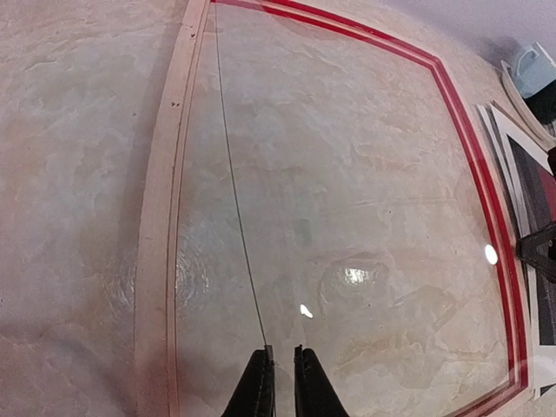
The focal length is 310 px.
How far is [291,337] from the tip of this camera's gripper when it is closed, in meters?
0.078

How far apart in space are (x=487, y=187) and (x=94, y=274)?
0.367 m

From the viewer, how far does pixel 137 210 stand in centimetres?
16.6

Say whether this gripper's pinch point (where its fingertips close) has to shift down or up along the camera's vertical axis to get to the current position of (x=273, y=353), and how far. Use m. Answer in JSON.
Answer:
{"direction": "down", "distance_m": 0.031}

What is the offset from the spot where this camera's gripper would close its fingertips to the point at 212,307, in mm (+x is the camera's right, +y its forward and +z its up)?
(-38, 66, -4)

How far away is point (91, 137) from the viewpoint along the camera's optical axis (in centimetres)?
17.1

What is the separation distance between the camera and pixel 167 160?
178 mm

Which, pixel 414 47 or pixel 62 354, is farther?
pixel 414 47

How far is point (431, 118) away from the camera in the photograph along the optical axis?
0.997 feet

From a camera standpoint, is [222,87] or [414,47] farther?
[414,47]

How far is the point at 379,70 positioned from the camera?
0.304m

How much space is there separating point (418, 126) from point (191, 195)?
0.776 ft

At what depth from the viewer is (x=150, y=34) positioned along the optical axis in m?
0.220

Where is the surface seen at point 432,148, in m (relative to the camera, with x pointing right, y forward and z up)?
(0.156, 0.282, 0.062)

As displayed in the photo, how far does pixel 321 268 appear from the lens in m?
0.191

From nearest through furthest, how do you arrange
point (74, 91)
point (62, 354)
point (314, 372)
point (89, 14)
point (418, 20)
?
point (314, 372) → point (62, 354) → point (74, 91) → point (89, 14) → point (418, 20)

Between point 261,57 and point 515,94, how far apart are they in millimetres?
522

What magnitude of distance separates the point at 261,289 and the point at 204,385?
64 millimetres

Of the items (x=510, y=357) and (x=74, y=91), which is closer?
(x=74, y=91)

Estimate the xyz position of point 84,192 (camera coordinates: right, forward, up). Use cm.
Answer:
(-11.6, 15.8, 1.0)

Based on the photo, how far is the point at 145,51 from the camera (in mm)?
212

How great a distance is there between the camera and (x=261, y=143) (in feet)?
0.697

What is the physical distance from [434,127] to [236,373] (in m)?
0.304

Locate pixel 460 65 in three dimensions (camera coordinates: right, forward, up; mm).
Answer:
(307, 417, 242)

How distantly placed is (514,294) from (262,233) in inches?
10.30

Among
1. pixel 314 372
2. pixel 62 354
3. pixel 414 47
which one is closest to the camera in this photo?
pixel 314 372

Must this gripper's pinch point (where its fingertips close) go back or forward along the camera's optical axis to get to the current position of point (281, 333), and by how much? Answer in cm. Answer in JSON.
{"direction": "forward", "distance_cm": 7.3}
